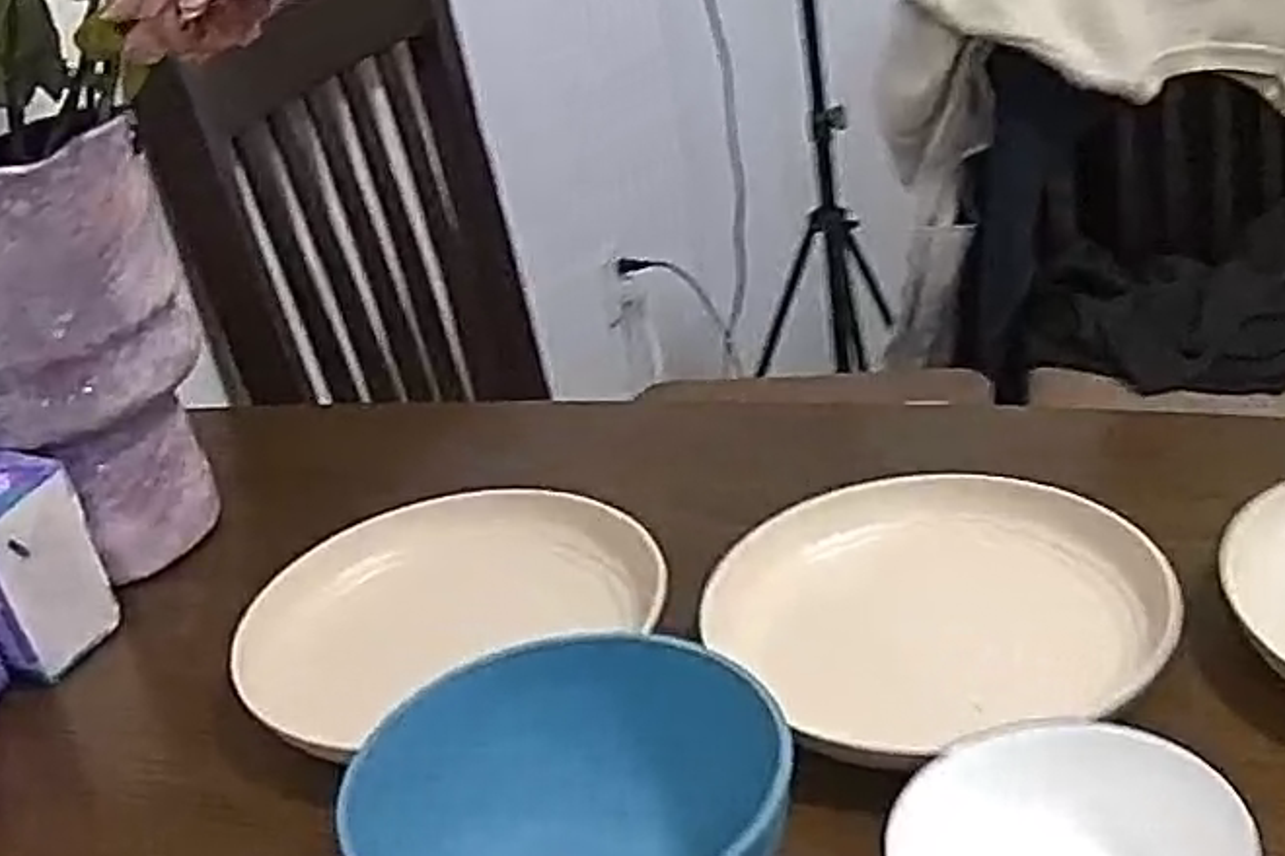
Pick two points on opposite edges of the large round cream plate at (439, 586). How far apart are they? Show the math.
True size ≈ 20.2 cm
Opposite edges: (236, 691), (632, 519)
Size in the image = √((632 - 236)² + (691 - 519)²) = 432 px
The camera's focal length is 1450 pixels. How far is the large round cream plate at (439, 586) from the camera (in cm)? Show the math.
Depth = focal length · true size / size in the image = 1450 · 20.2 / 432 = 67.8 cm
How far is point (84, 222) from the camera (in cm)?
63.1
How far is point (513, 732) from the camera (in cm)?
52.4
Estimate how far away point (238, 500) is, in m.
0.805
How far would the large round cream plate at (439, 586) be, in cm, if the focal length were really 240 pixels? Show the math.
Depth = focal length · true size / size in the image = 240 · 20.2 / 432 = 11.2 cm
